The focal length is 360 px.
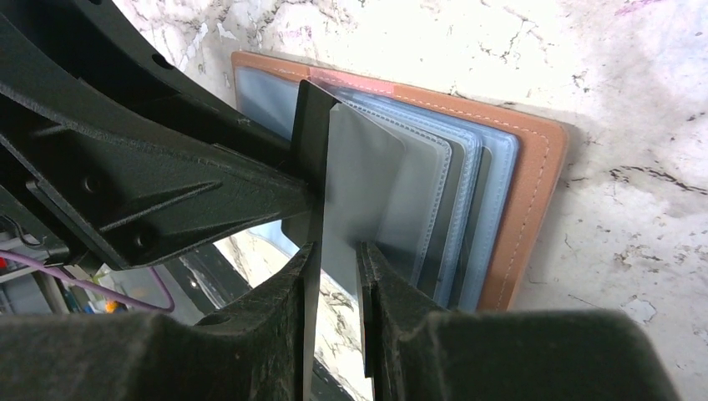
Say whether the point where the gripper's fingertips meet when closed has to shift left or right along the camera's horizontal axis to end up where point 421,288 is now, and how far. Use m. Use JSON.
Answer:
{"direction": "right", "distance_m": 0.031}

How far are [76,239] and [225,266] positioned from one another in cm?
16.6

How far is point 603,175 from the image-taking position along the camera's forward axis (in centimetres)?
9.3

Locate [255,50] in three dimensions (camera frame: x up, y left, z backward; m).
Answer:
(0.075, 0.049, -0.176)

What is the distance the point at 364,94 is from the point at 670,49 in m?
0.087

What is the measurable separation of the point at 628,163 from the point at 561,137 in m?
0.017

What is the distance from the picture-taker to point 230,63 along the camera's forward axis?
0.196 metres

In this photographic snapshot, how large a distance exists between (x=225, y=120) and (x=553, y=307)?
0.143 m

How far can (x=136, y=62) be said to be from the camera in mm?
143

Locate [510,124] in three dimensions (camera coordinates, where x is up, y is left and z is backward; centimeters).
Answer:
(2.2, -4.2, -9.9)

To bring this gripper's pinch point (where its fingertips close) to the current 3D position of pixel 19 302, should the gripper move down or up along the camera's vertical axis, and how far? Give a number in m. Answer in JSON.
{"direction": "down", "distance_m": 0.528}

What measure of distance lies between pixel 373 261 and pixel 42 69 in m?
0.119

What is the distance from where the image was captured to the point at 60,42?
5.40 inches

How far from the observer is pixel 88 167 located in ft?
0.428

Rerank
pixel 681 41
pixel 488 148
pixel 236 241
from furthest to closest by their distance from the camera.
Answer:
pixel 236 241, pixel 488 148, pixel 681 41

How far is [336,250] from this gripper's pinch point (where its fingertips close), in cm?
1.6

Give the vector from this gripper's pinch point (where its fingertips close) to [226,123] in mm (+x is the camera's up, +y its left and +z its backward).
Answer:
(53, 49, -6)

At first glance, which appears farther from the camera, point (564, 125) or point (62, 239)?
point (62, 239)

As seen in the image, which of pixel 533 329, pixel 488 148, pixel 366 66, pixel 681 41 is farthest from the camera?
pixel 366 66

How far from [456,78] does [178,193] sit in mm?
110

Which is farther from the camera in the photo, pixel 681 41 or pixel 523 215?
pixel 523 215

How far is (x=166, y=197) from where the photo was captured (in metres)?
0.140

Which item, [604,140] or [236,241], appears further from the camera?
[236,241]

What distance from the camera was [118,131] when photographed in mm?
118

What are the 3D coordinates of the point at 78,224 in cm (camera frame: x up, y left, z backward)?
(-0.8, 10.4, -13.3)

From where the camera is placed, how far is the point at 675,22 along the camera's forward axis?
7.5 centimetres

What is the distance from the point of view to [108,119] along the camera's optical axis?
11.9 cm
